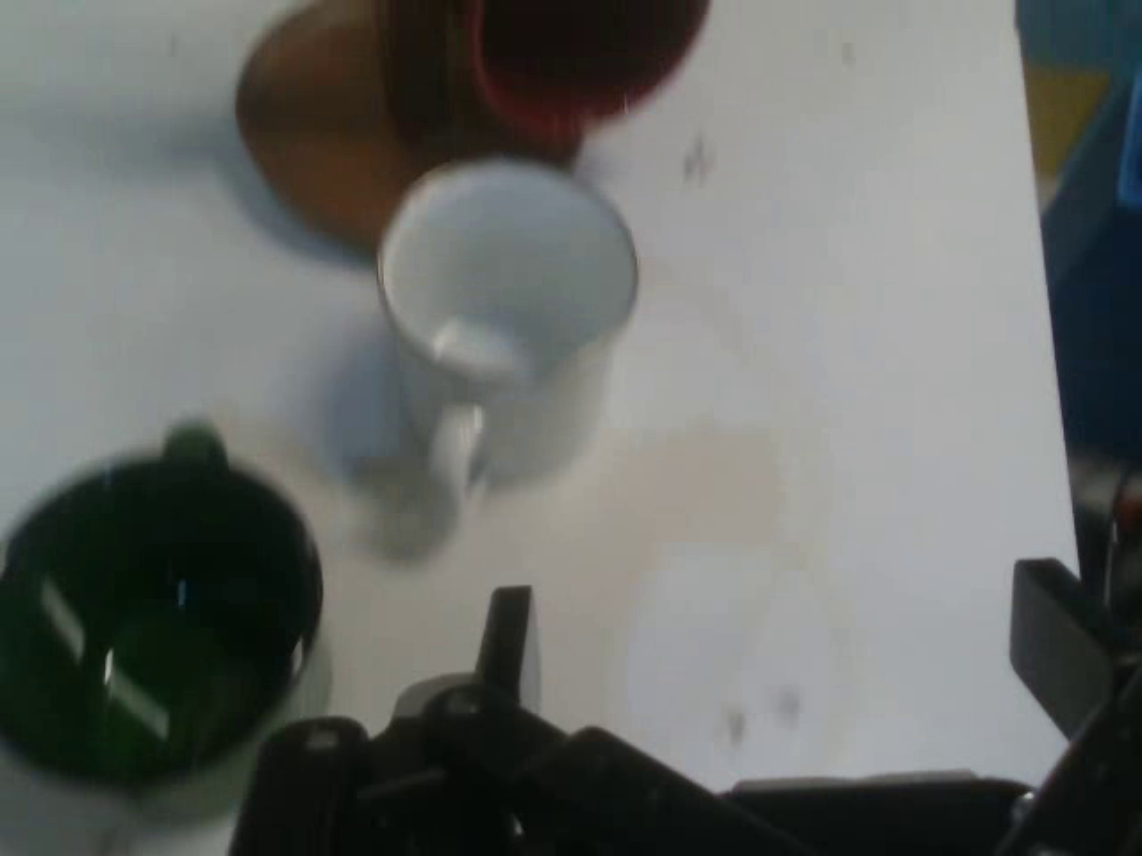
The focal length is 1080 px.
### Pretend the robot grabs the green mug seen at [161, 584] and brings it to the white mug seen at [505, 266]. Does the gripper carry it left or right in the frame?
right

### Given a maximum jaw aperture of 20 centimeters, is the white mug seen at [505, 266] too wide to be grasped between the jaws?
no

### Hey, in this wrist-cam shot, is the white mug seen at [505, 266] down or up from the green mug seen at [161, 584]?
up

